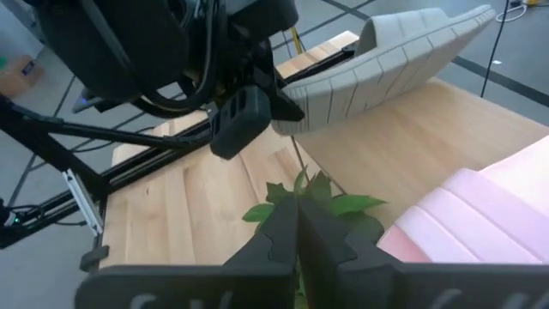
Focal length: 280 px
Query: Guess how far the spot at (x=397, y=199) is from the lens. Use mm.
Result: 270
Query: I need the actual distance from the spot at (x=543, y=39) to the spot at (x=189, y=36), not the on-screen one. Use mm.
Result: 2322
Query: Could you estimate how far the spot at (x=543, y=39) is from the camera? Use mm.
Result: 1664
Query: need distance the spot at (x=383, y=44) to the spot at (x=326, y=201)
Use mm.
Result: 173
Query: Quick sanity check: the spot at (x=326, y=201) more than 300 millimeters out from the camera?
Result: No.
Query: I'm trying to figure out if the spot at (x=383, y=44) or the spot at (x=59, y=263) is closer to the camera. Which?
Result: spot at (x=383, y=44)
